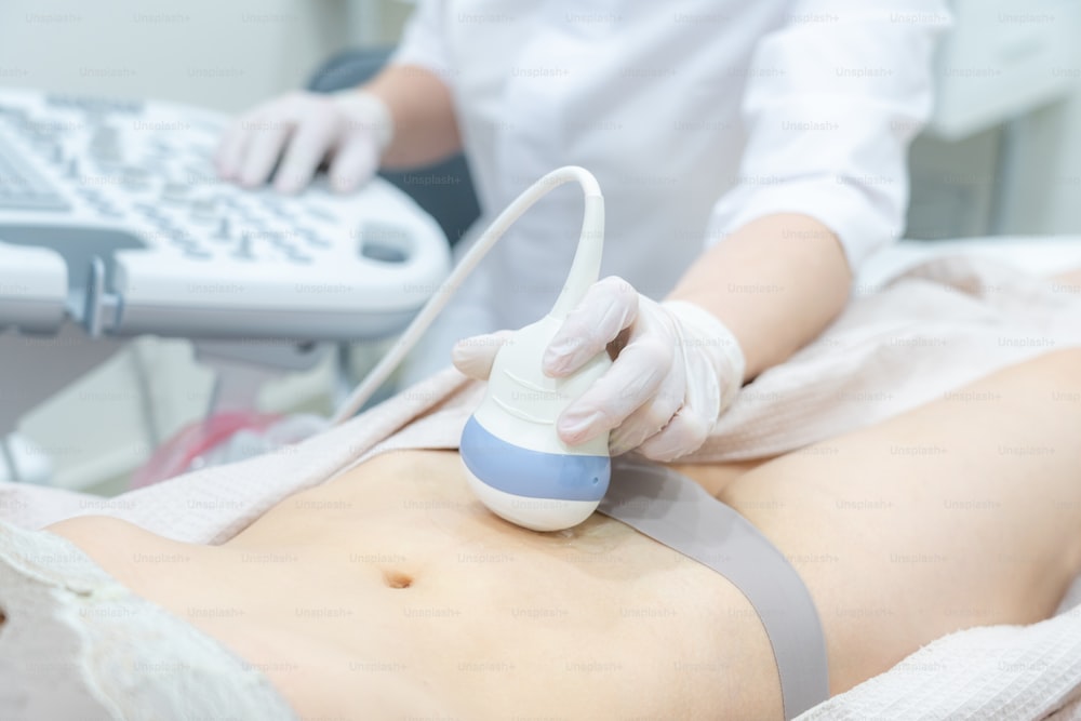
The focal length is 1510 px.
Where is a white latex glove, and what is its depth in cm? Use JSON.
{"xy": [641, 372], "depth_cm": 76.3}
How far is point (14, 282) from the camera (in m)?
0.933
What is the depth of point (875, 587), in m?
0.843
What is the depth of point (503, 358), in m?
0.776
